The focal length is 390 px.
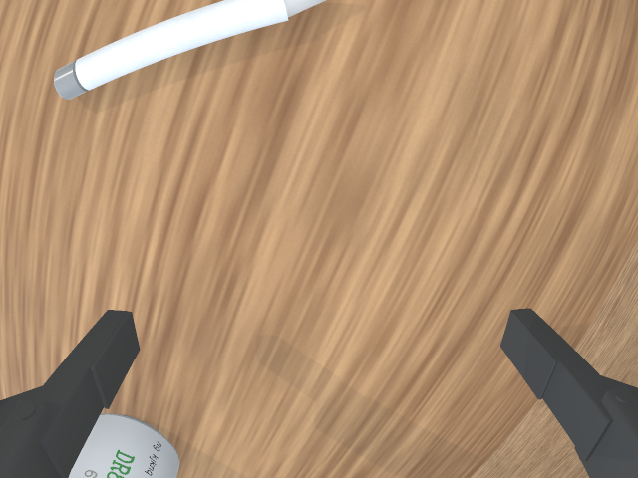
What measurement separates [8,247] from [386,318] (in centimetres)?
15.5

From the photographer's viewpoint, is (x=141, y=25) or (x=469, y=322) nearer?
(x=141, y=25)

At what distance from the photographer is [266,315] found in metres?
0.139

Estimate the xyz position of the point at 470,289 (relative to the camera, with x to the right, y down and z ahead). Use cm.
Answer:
(5.8, 1.9, 14.1)

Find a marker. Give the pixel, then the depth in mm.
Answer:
(172, 40), 96 mm

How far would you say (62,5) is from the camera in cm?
9.6

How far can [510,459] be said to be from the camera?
1311 millimetres

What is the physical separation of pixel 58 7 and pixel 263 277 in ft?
0.403

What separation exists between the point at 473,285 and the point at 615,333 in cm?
147.5

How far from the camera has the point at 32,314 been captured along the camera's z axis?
0.440ft

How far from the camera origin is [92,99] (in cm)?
10.9

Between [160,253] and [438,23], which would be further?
[160,253]

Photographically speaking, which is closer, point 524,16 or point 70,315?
point 524,16

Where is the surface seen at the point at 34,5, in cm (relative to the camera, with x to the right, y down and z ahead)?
(-9.9, -8.4, 9.4)

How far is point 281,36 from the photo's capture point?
0.354 ft

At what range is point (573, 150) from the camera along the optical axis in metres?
0.125

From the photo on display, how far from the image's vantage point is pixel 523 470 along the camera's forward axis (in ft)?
4.452
